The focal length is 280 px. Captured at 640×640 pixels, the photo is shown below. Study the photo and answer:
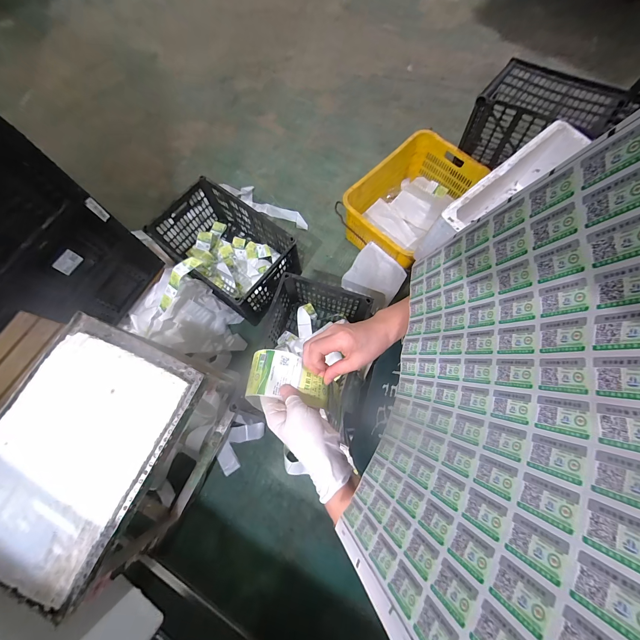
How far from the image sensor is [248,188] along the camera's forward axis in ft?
5.090

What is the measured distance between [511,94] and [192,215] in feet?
4.778

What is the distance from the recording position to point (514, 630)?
0.115 meters

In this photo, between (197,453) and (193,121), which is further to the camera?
(193,121)

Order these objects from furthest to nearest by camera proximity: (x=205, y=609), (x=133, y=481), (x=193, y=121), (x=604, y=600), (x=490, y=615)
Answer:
(x=193, y=121), (x=205, y=609), (x=133, y=481), (x=490, y=615), (x=604, y=600)

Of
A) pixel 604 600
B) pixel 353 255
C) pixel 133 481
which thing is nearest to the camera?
pixel 604 600

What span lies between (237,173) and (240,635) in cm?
196.1

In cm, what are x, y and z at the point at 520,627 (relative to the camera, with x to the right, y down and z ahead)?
(8.1, 12.5, 11.4)

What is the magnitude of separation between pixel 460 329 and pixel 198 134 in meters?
2.057

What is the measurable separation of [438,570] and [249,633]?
1.151 meters

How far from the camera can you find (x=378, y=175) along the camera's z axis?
50.42 inches

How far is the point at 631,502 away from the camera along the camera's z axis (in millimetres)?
105

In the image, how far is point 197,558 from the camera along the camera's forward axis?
1096mm

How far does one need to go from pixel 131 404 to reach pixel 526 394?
82.0 cm

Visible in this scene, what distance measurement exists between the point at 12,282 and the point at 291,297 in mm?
891

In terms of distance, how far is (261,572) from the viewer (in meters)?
1.135

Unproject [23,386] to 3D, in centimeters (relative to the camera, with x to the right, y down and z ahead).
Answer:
(-73.0, 16.3, 69.3)

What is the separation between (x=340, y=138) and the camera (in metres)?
1.652

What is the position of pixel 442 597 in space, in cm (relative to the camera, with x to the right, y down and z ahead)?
(6.3, 14.2, 14.4)

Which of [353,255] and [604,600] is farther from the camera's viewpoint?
[353,255]

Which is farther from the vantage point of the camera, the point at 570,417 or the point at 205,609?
the point at 205,609

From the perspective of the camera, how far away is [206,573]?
39.74 inches

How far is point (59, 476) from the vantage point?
64.4 centimetres
